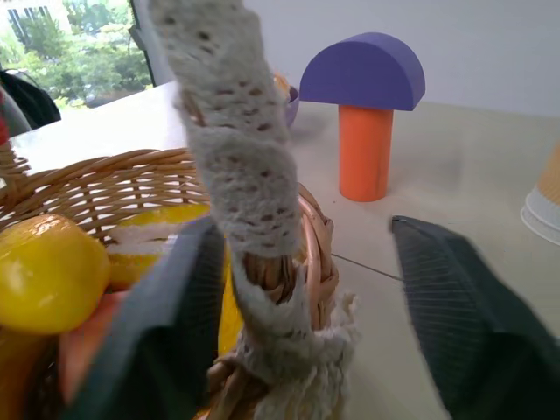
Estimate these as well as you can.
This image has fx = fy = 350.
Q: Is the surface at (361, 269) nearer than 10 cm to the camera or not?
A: No
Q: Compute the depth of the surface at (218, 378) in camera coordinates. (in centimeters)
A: Approx. 8.1 cm
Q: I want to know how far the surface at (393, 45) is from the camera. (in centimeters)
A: Approx. 26.6 cm
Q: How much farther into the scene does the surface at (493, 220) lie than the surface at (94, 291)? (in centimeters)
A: Approx. 13.7 cm
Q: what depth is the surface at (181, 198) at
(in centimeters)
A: Approx. 23.9 cm
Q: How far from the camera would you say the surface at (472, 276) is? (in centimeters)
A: Approx. 6.6 cm
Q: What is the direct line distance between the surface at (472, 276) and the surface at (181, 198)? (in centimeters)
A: Approx. 20.2 cm
